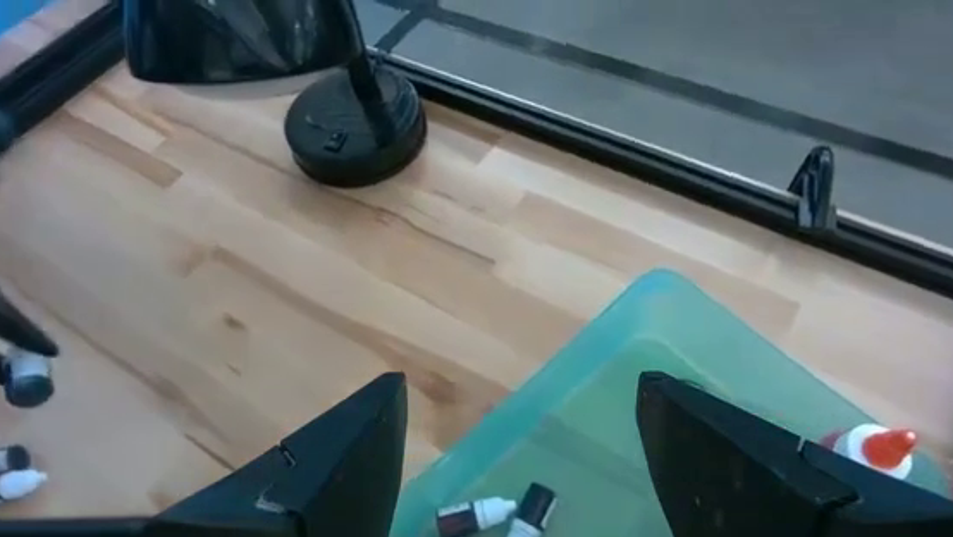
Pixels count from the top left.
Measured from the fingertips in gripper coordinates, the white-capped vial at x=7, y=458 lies 13.2 inches to the left, 6.9 inches down and 8.8 inches forward.
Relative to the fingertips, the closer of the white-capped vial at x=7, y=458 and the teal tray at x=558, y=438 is the teal tray.
